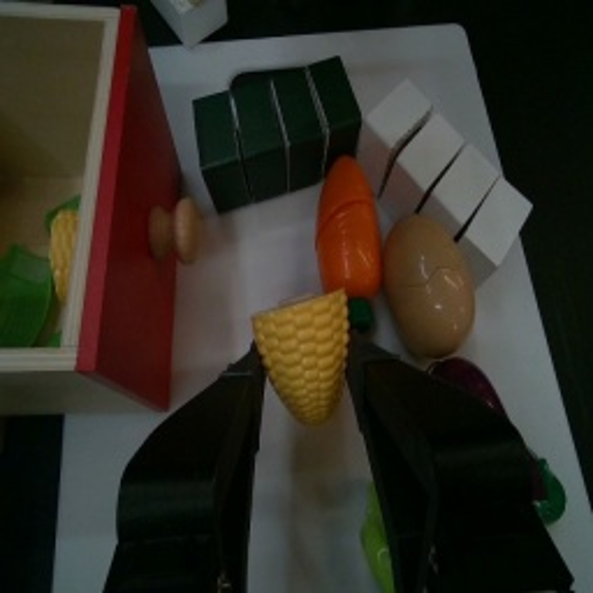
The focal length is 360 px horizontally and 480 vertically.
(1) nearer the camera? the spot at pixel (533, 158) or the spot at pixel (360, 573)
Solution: The spot at pixel (360, 573)
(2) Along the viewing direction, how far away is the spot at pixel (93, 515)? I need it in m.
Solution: 0.164m
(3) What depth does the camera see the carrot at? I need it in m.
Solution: 0.172m
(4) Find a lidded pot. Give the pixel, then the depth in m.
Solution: There isn't a lidded pot in this view.
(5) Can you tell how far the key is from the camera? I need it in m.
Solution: I can't see the key here.
